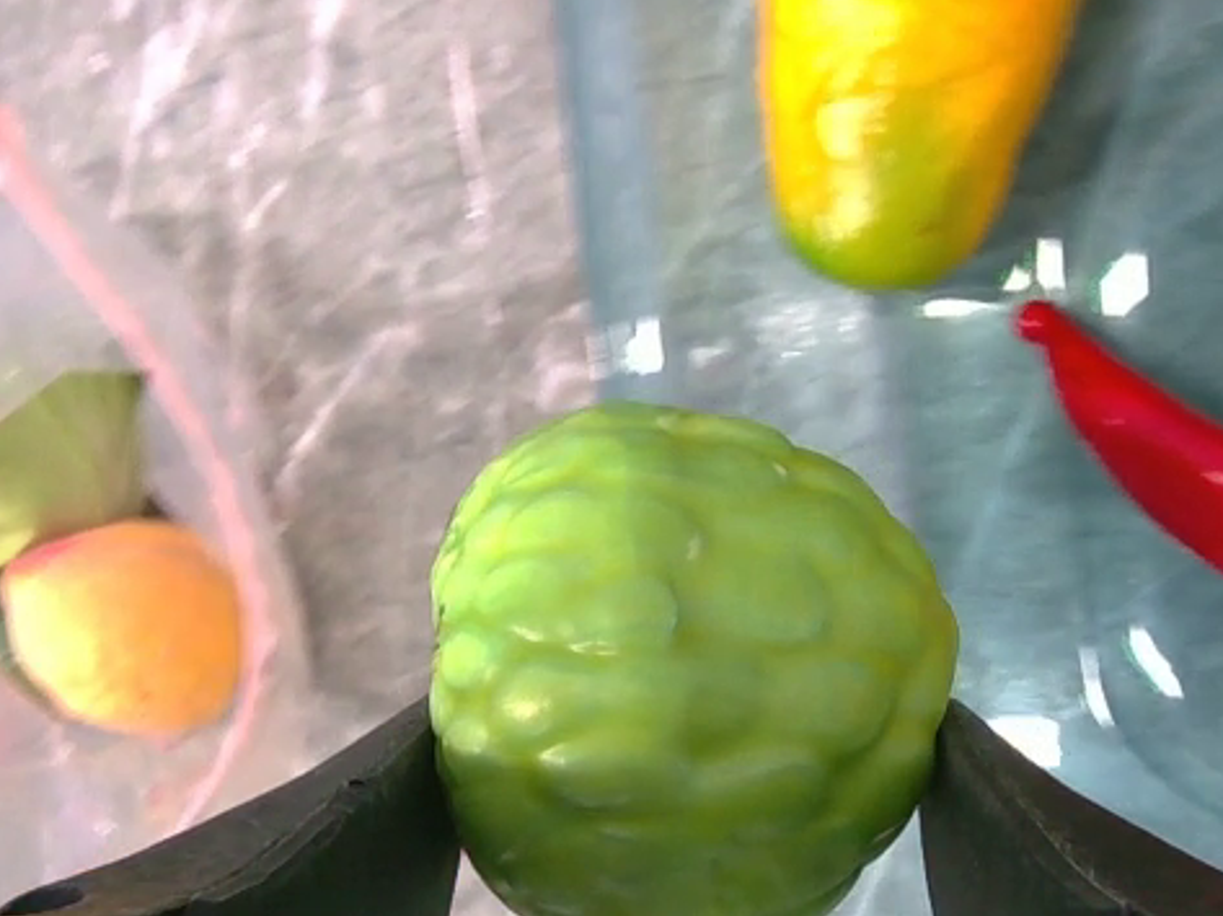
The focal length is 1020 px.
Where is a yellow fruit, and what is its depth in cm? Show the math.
Location: (125, 627)
Opposite edges: (100, 529), (152, 735)
Size in the image = √((152 − 100)² + (735 − 529)²) = 212 px
Physical size ≈ 7.7 cm
Depth = focal length × physical size ÷ size in the image = 1020 × 7.7 ÷ 212 = 37.0 cm
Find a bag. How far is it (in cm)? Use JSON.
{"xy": [96, 679], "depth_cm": 34.9}
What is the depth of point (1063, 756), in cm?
26.1
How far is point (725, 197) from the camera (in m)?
0.275
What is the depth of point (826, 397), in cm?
27.3
